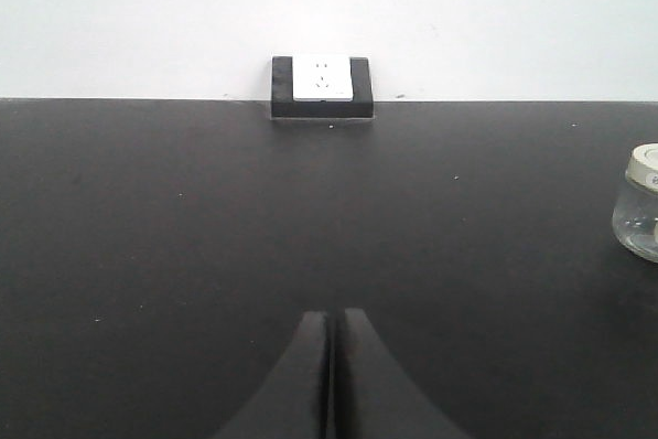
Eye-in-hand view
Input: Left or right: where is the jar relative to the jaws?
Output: right
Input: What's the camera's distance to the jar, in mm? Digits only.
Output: 425
